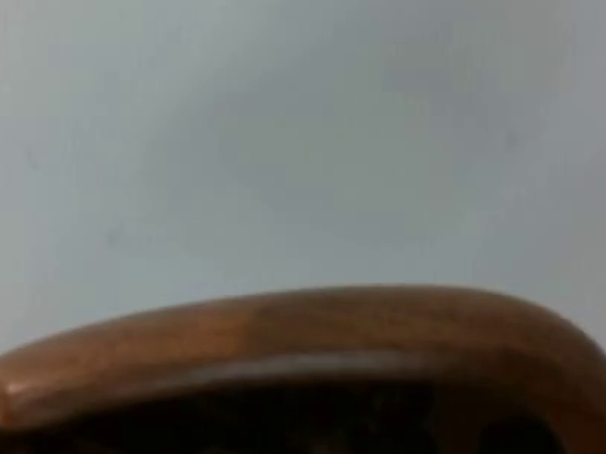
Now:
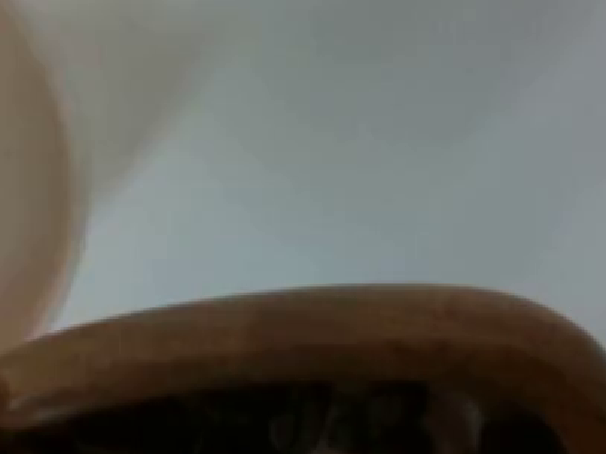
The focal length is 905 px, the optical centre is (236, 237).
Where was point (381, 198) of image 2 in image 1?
out of view
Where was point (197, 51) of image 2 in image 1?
out of view
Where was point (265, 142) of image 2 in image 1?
out of view
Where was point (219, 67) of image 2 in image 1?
out of view
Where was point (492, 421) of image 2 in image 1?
on the gripper
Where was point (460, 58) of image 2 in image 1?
out of view
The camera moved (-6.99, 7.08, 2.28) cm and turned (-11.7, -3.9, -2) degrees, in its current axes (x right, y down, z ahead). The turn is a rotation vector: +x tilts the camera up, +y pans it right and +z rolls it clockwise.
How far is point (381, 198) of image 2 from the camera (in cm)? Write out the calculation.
Same point in image 1: out of view, so can't triangulate
Depth ≈ 31.0 cm
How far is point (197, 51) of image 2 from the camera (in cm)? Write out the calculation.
Same point in image 1: out of view, so can't triangulate
Depth ≈ 30.9 cm
